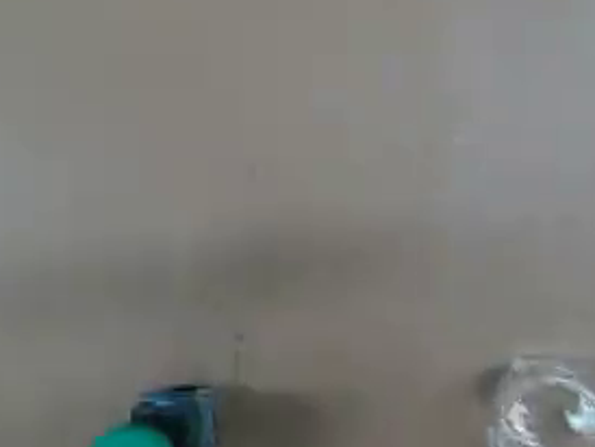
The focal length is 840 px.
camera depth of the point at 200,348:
42.6 cm
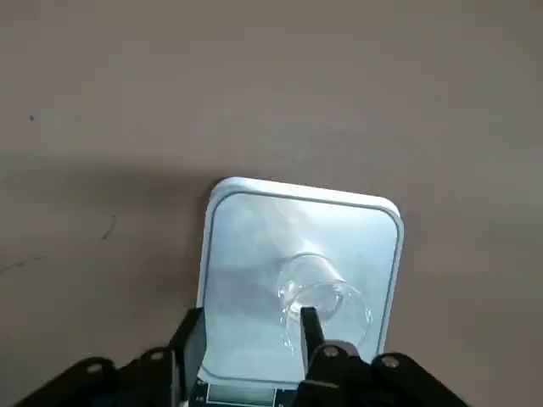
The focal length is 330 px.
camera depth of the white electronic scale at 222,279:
23.0 cm
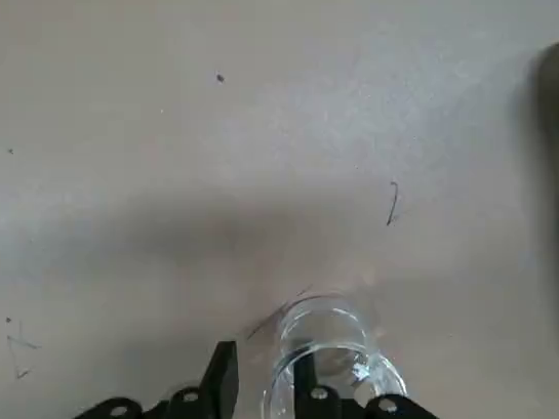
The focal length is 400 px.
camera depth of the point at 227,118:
18.2 cm
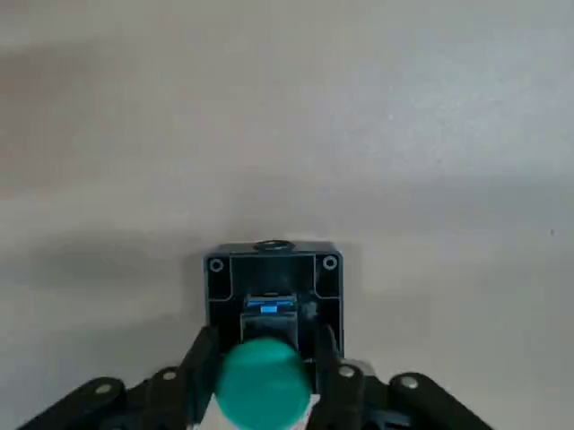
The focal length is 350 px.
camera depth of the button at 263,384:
13.4 cm
